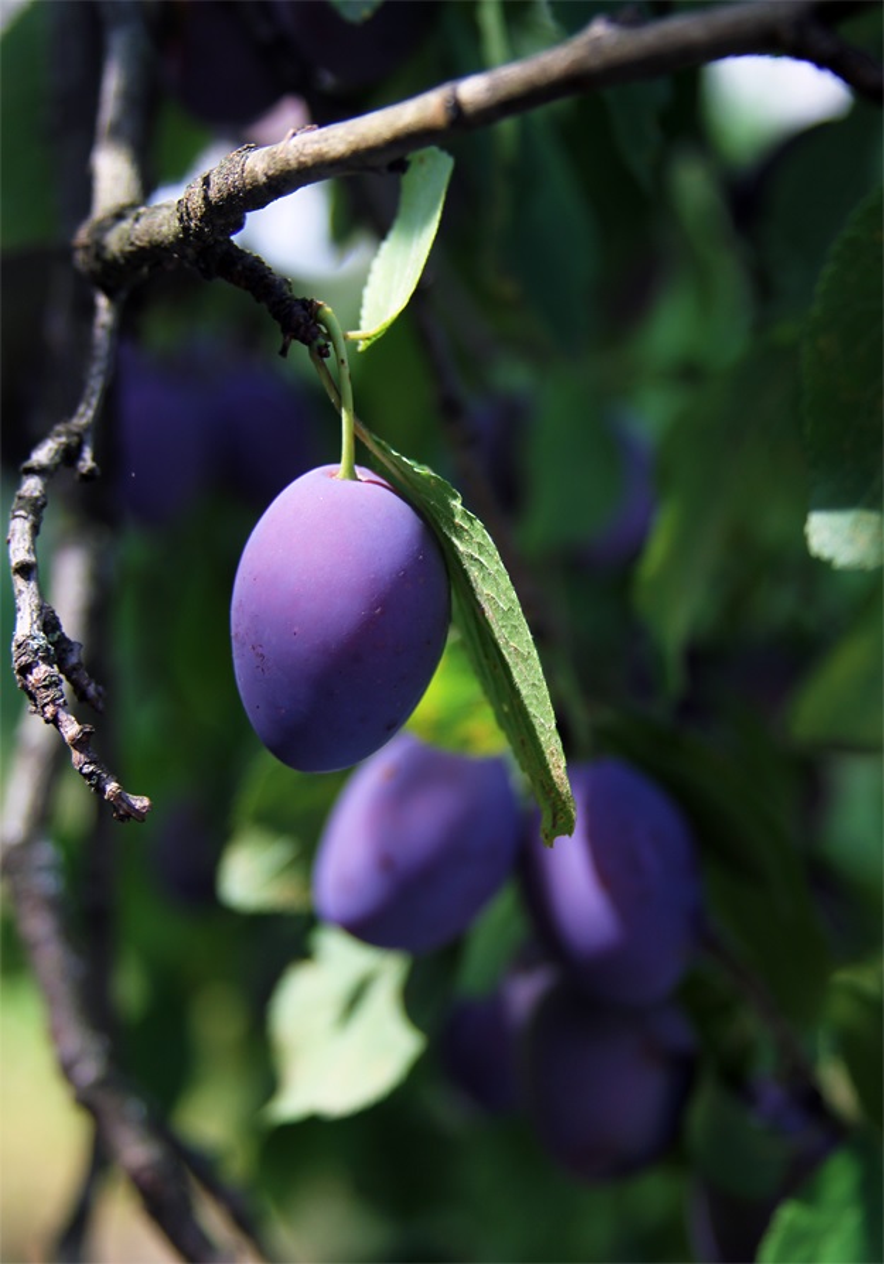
The object referred to as the green leaf at 492,632 is roughly 65mm long.
The real-world width of the ripe purple plum at 335,618 is close to 31mm.
The distance from the ripe purple plum at 335,618 to the plum stem at 341,392 is 32mm.
The actual length of the ripe purple plum at 335,618 is close to 44mm.
Based on the photo, the length of the plum stem at 341,392 is estimated at 25mm.
